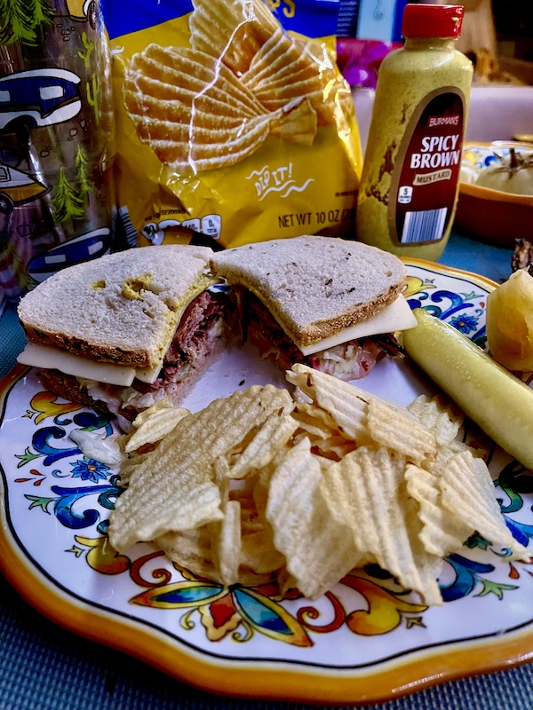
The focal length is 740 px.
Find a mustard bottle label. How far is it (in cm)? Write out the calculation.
Pixel: (428, 170)
Opposite edges: (410, 245), (446, 87)
Apparent span = sqrt((446 - 410)**2 + (245 - 87)**2) = 162 px
Physical span ~ 8.5 cm
Distance = focal length * physical span / apparent span = 740 * 8.5 / 162 = 38.8 cm
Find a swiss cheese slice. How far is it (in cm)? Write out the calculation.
Pixel: (75, 365)
Opposite edges: (21, 352), (133, 379)
Apparent span = sqrt((133 - 21)**2 + (379 - 352)**2) = 115 px
Physical span ~ 4.8 cm
Distance = focal length * physical span / apparent span = 740 * 4.8 / 115 = 30.9 cm
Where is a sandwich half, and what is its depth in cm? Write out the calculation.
Pixel: (126, 328)
Opposite edges: (18, 358), (227, 298)
Apparent span = sqrt((227 - 18)**2 + (358 - 298)**2) = 217 px
Physical span ~ 9.4 cm
Distance = focal length * physical span / apparent span = 740 * 9.4 / 217 = 32.1 cm
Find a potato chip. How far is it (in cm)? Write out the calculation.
Pixel: (187, 469)
Opposite edges: (115, 547), (267, 385)
Apparent span = sqrt((267 - 115)**2 + (547 - 385)**2) = 222 px
Physical span ~ 7.6 cm
Distance = focal length * physical span / apparent span = 740 * 7.6 / 222 = 25.3 cm
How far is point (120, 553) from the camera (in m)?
0.241
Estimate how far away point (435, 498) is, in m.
0.241
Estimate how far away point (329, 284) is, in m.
0.340
